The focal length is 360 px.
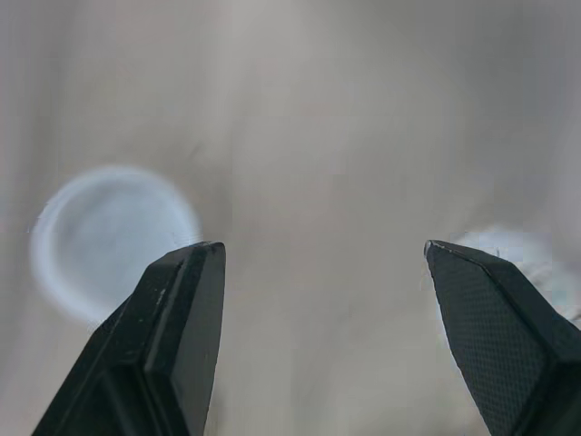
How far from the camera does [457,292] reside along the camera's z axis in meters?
0.085

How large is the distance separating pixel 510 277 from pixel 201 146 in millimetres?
137

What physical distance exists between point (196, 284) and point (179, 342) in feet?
0.046

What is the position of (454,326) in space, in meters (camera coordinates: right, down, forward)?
(0.040, 0.026, 0.087)

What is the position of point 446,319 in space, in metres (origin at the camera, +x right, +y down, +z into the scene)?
(0.040, 0.026, 0.092)

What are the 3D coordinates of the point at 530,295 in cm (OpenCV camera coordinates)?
(4.6, 1.5, 6.7)

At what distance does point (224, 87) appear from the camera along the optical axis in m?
0.168

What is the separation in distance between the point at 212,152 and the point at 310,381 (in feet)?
0.399

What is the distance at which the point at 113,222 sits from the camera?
0.506 feet

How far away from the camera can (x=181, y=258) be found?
77 mm

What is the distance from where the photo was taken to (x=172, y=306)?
6.4 cm

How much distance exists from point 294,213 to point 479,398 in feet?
0.386

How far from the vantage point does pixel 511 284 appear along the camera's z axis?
0.070 m

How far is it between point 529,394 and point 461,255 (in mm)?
31

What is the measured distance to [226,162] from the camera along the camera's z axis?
0.559 ft

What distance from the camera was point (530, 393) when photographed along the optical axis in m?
0.060

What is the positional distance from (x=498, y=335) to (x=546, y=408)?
1.3 centimetres

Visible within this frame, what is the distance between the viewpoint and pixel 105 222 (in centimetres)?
15.3
